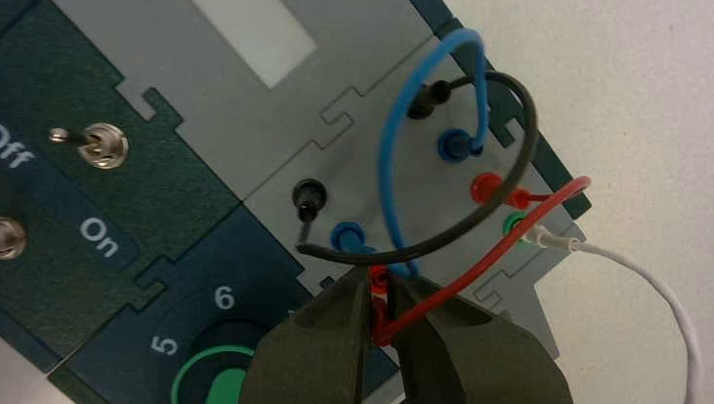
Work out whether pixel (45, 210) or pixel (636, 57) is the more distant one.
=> pixel (636, 57)
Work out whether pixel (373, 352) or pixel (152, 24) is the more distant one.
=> pixel (373, 352)
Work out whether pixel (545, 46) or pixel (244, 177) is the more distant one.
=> pixel (545, 46)
